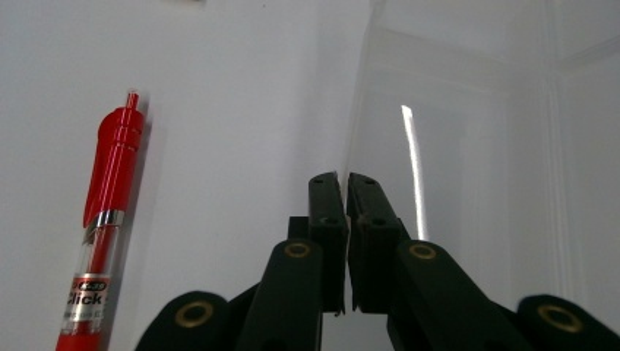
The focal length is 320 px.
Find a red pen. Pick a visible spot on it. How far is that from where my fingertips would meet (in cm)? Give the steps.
Where the fingertips would meet: at (334, 194), depth ≈ 11.2 cm
Red pen: at (119, 135), depth ≈ 12.9 cm
Forward = object depth - fingertip depth = 12.9 - 11.2 = 1.7 cm
Right of the fingertips ≈ -8.7 cm
Down from the fingertips ≈ -2.3 cm
Total distance = √(forward² + right² + down²) = √(1.7² + (-8.7)² + (-2.3)²) = 9.2 cm
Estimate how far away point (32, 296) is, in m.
0.118
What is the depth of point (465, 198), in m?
0.102
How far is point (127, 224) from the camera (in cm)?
12.9
